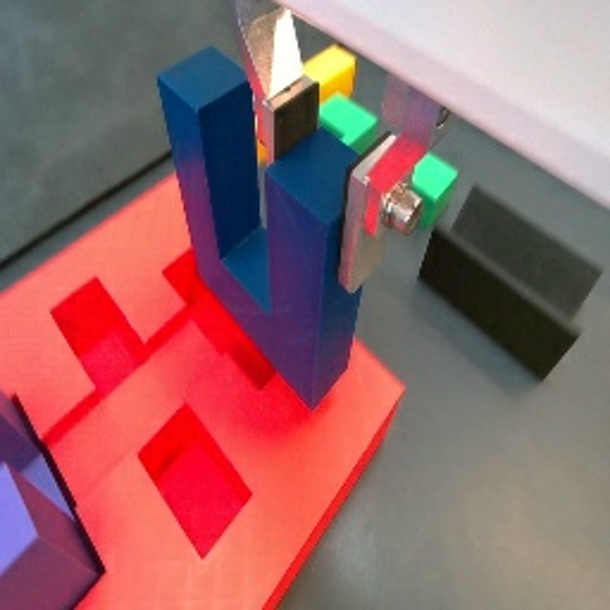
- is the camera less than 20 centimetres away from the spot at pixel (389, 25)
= Yes.
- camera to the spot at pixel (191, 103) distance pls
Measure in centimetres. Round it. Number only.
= 16
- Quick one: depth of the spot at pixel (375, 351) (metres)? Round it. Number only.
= 0.31
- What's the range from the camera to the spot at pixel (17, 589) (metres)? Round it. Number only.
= 0.14
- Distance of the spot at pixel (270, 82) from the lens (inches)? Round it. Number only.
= 5
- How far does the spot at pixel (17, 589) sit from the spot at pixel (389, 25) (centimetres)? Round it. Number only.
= 18
